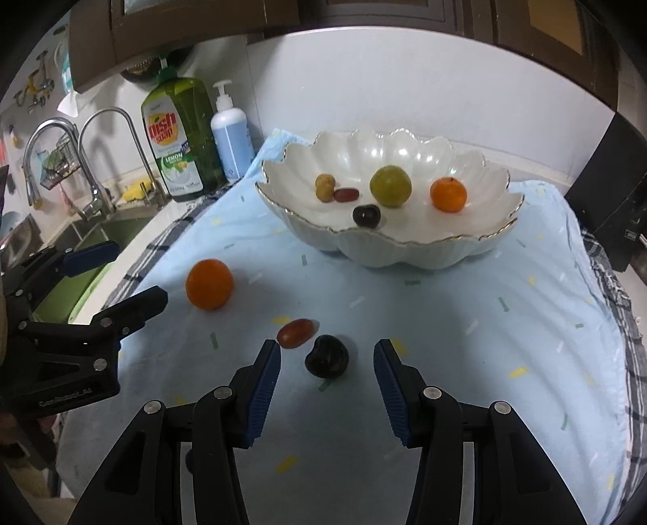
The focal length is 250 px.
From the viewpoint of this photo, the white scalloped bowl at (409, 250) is 16.2 centimeters away.
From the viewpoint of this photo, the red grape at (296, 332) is 17.7 centimeters away.
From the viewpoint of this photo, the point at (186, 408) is 7.0 centimeters away.
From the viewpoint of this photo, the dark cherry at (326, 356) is 15.2 centimeters away.
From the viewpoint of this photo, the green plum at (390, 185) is 25.7 centimeters away.
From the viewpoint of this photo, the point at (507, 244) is 23.1 centimeters away.
